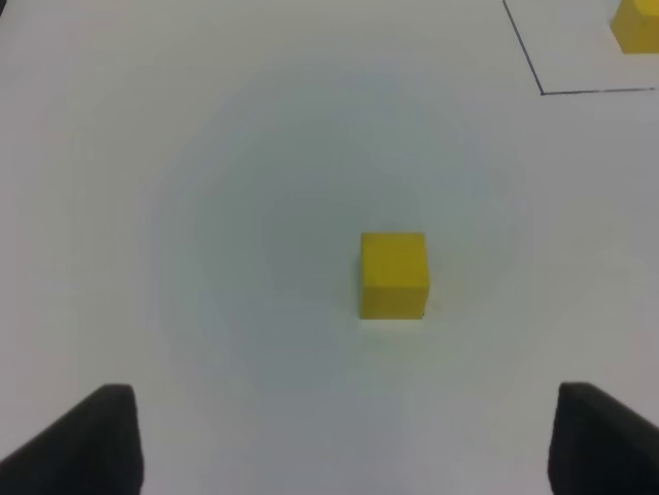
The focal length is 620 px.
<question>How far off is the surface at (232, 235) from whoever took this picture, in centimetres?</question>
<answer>42.8</answer>
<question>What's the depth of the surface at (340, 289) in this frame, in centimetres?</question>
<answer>40.5</answer>
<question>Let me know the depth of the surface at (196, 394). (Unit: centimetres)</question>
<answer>36.3</answer>
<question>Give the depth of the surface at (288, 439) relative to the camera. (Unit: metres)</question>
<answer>0.349</answer>
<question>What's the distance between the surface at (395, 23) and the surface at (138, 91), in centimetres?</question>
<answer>23.2</answer>
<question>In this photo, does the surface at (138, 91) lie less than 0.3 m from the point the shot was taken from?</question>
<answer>no</answer>
